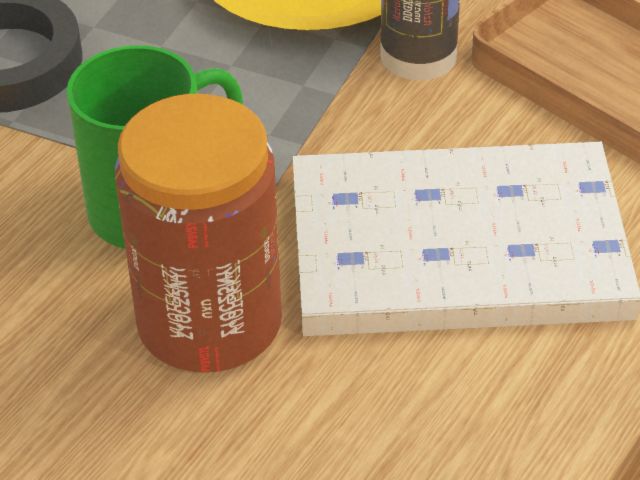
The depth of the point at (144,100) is 105.6 centimeters.
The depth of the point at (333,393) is 96.6 centimeters.
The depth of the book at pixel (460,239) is 102.5 centimeters.
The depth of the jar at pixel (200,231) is 88.5 centimeters.
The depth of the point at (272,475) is 92.5 centimeters.
